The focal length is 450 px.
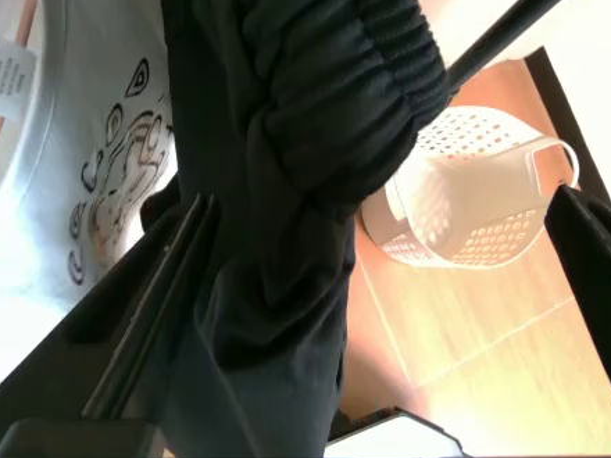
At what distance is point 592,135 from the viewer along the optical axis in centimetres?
136.7

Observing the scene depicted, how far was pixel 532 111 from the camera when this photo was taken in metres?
1.50

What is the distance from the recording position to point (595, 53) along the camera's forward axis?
1.27m

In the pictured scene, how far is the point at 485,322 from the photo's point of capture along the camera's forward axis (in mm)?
1300

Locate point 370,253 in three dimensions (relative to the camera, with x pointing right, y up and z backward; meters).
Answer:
(0.185, -0.069, -1.266)

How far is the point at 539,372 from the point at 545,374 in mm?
20

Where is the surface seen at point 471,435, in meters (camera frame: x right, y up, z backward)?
(0.466, -0.579, -1.226)

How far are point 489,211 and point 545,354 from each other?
0.50m

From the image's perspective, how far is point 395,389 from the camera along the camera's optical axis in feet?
3.98

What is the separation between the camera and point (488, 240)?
1.16 m

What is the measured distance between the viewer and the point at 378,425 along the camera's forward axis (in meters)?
0.93

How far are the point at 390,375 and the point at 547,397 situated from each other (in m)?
0.51

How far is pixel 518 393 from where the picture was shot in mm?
1279

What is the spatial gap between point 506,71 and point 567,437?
120.7 cm

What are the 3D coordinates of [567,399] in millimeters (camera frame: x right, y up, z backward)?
(799, -521, -1304)

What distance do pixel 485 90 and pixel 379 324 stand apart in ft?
2.85

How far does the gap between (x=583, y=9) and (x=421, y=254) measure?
87.3cm

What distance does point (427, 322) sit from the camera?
1265 mm
